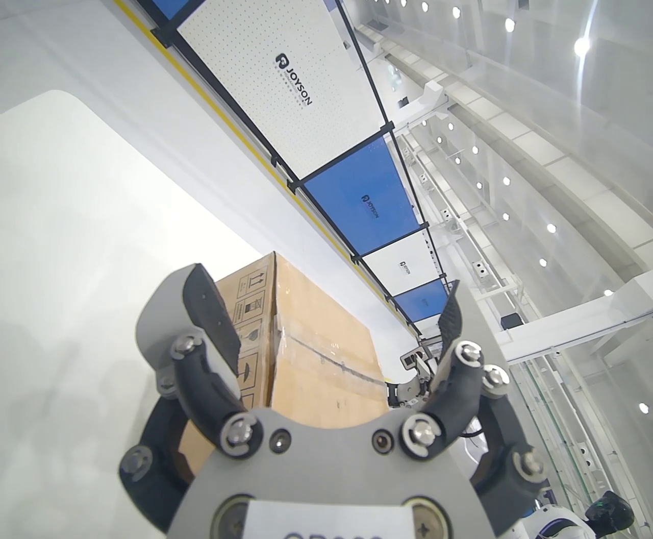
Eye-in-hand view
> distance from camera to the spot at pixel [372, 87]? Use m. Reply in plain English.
The spot at pixel [372, 87] lies at roughly 1.93 meters from the camera.
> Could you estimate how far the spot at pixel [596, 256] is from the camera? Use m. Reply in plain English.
The distance from the camera to the spot at pixel [596, 256] is 4.16 meters.
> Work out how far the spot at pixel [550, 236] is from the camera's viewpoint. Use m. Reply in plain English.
The spot at pixel [550, 236] lies at roughly 5.11 meters from the camera.
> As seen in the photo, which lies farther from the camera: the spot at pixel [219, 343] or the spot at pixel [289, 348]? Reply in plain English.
Comparing the spot at pixel [219, 343] with the spot at pixel [289, 348], the object at greater depth is the spot at pixel [289, 348].
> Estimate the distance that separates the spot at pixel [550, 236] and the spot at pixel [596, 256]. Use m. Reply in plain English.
As the crow flies, the spot at pixel [550, 236] to the spot at pixel [596, 256] is 1.07 meters.
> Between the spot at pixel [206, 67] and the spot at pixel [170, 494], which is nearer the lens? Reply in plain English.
Of the spot at pixel [170, 494] and the spot at pixel [206, 67], the lower depth value goes to the spot at pixel [170, 494].
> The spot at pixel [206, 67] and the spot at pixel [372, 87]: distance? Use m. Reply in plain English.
The spot at pixel [206, 67] and the spot at pixel [372, 87] are 1.27 meters apart.
